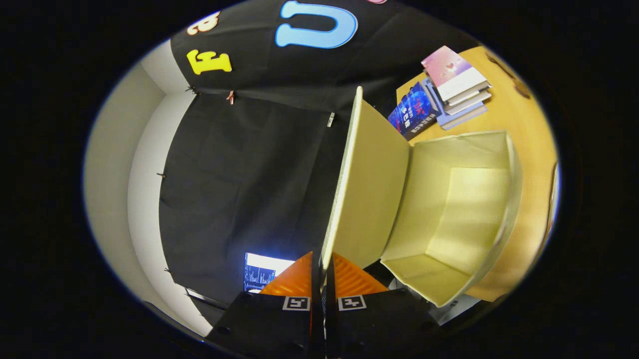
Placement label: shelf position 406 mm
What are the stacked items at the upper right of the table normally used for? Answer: They appear to be books, which are normally used for reading.
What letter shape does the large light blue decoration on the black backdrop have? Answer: The light blue decoration is shaped like the letter U.
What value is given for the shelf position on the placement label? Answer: 406 mm
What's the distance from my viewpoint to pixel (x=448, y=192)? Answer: 32.3 cm
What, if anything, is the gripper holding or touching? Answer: The raised cream-coloured panel
